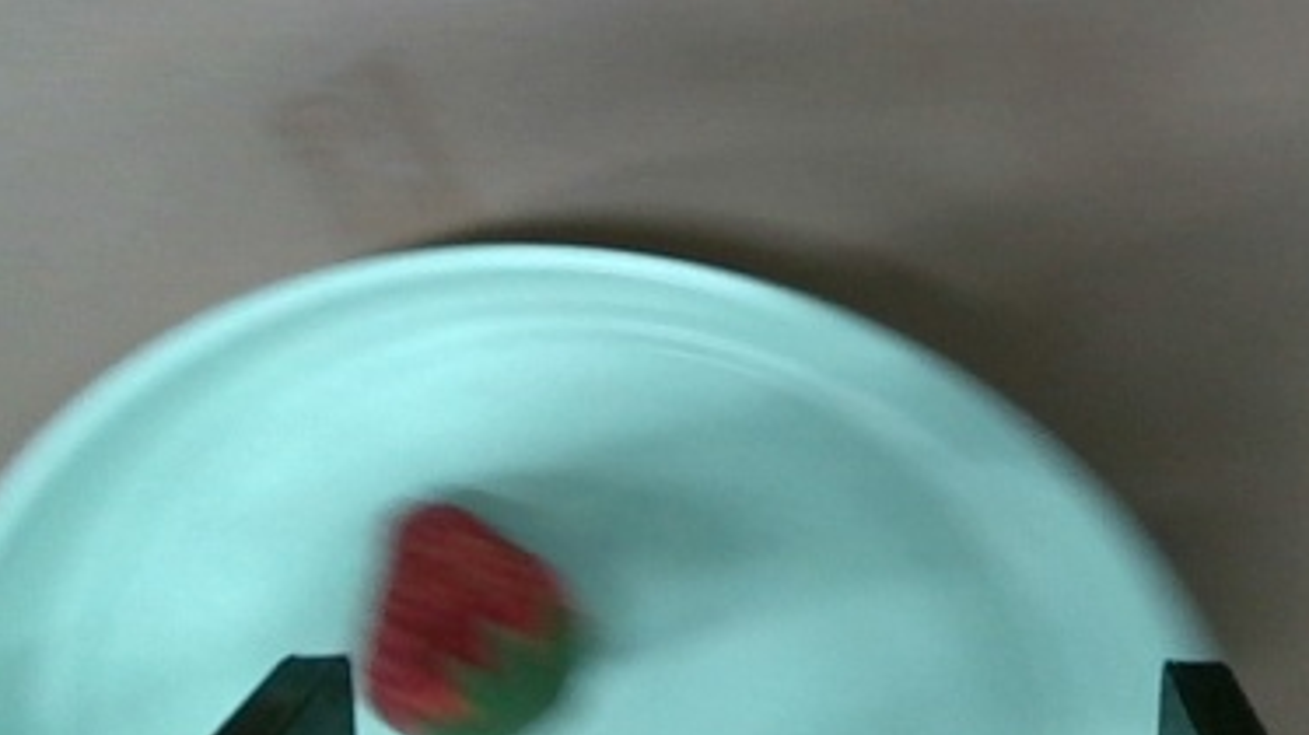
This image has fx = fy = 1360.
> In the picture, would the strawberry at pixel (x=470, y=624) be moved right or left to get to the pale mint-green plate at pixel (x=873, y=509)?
right
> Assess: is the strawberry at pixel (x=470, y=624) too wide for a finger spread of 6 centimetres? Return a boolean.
false
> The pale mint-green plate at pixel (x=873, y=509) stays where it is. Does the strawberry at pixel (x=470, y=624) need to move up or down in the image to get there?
up
